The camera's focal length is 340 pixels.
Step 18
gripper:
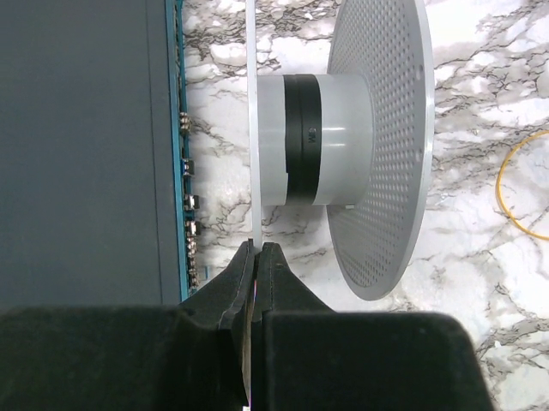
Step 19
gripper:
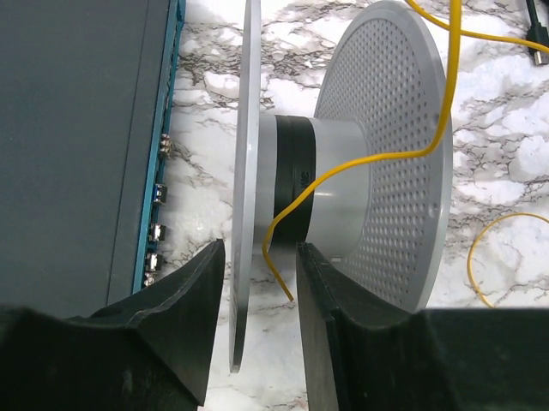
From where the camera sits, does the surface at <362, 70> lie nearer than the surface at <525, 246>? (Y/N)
Y
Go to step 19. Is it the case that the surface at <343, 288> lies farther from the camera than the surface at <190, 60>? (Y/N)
N
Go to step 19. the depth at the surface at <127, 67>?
10 inches
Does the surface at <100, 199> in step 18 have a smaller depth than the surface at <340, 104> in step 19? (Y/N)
N
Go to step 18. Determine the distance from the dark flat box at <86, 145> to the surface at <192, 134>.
4 inches
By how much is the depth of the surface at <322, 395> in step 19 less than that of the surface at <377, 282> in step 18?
3 inches
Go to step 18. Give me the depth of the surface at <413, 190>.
5 inches
